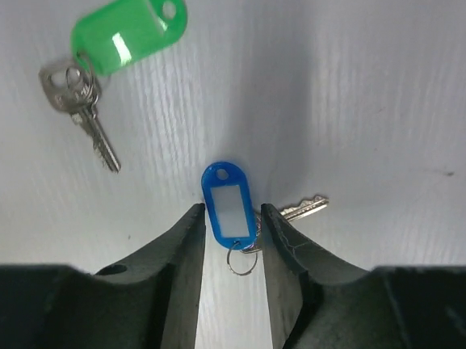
Which way, and how far, should the hand shift sideways to be centered on the blue tag at (225, 189)? Tell me briefly.
Answer: Best guess: 0.4 centimetres left.
Which way, and how far, should the hand shift sideways to be centered on the green tag at (146, 19)? Tell me briefly.
Answer: Best guess: 3.2 centimetres left.
Along the gripper's pointing direction, would the green tag at (146, 19) lie beyond a 2 centimetres advance?
Answer: Yes.
